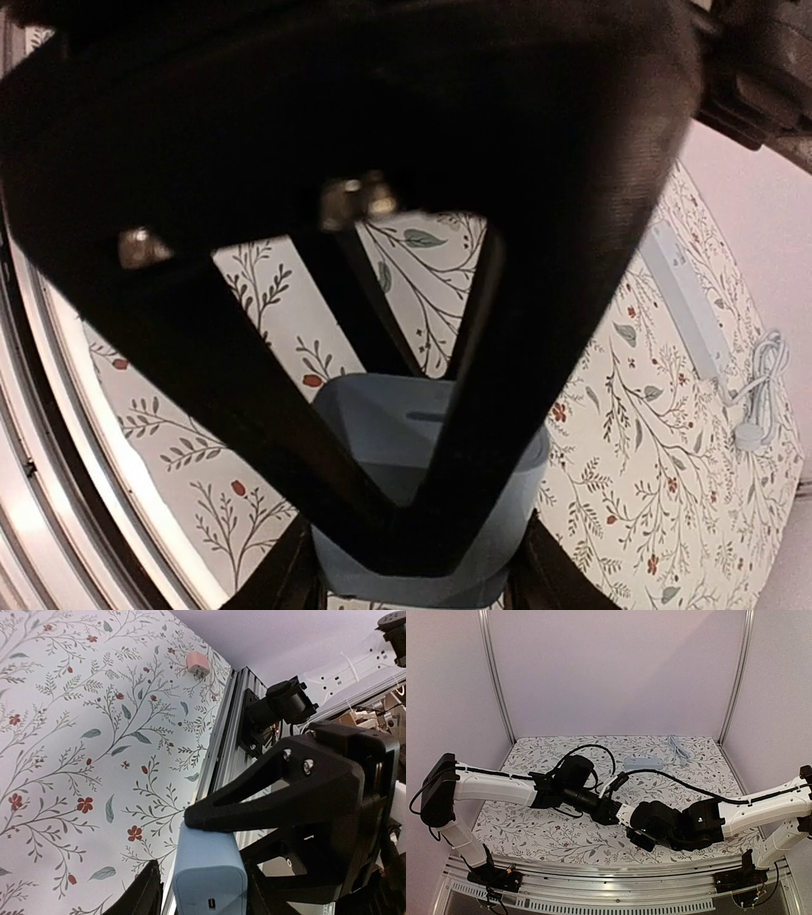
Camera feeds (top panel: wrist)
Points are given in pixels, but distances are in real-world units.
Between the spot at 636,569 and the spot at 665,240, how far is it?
0.309 m

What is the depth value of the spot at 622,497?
0.291 m

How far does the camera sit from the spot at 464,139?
0.030 m

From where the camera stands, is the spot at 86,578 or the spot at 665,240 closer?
The spot at 86,578

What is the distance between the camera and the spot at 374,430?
0.070 m

